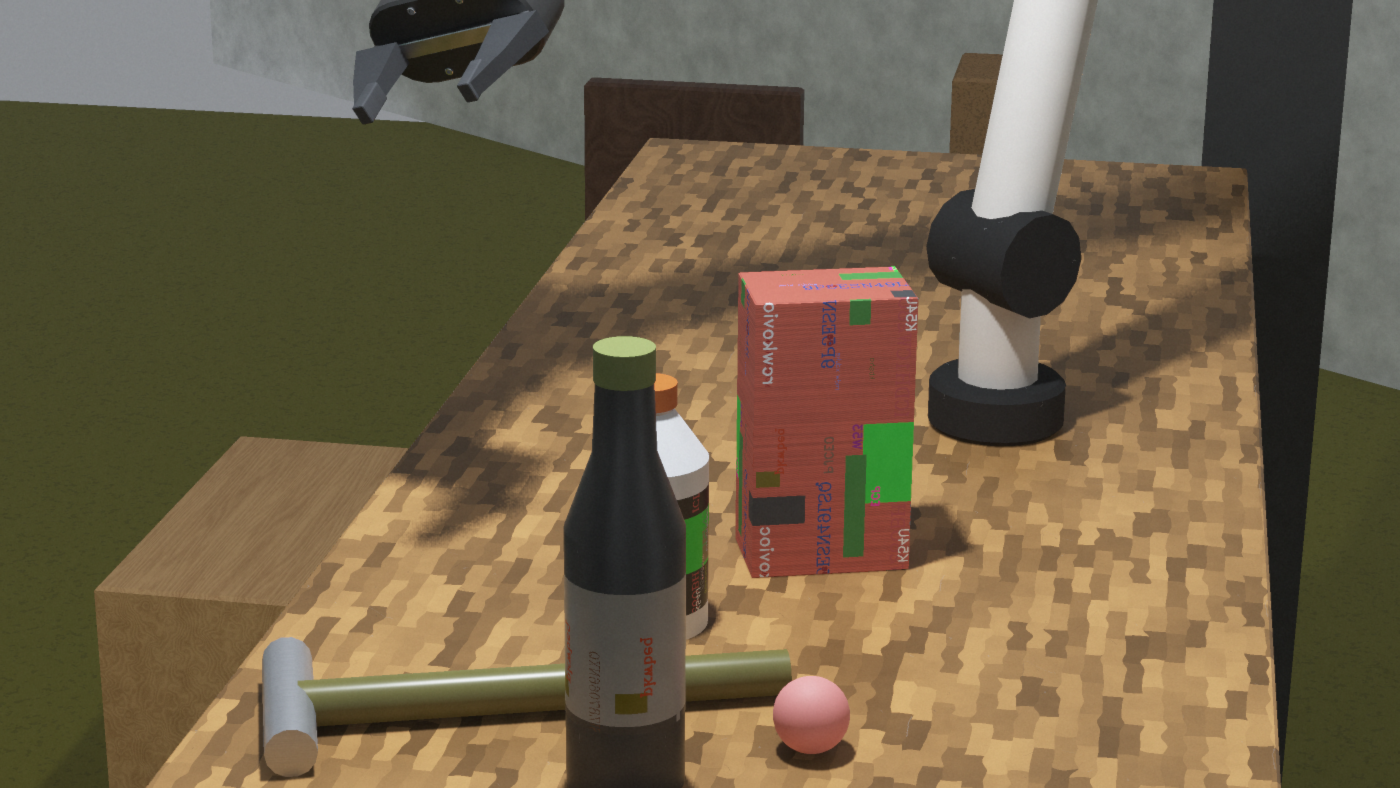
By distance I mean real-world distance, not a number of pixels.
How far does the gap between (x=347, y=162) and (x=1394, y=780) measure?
3.230 meters

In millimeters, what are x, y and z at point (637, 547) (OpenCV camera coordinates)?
(-30, 73, 1281)

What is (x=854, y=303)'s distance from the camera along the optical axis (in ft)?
5.055

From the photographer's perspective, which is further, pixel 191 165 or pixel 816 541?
pixel 191 165

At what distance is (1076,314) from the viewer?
206.5cm

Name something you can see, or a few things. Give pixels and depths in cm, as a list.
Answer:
- hammer (456, 694): 140.3 cm
- box (825, 420): 156.3 cm

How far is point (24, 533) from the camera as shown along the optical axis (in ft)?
12.802

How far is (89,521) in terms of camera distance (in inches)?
155.35

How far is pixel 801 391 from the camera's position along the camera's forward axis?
1554 mm

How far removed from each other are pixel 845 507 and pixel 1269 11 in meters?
1.188

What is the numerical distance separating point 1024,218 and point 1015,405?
126 mm

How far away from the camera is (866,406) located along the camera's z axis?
1.564 m

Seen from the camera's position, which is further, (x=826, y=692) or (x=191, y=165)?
(x=191, y=165)

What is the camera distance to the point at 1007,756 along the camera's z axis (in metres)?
1.381

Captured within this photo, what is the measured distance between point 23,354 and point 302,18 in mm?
1981

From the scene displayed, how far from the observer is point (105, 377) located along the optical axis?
14.881 ft

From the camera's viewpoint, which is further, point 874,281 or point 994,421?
point 994,421

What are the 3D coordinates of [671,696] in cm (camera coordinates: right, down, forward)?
(-1.4, 14.9, 131.9)
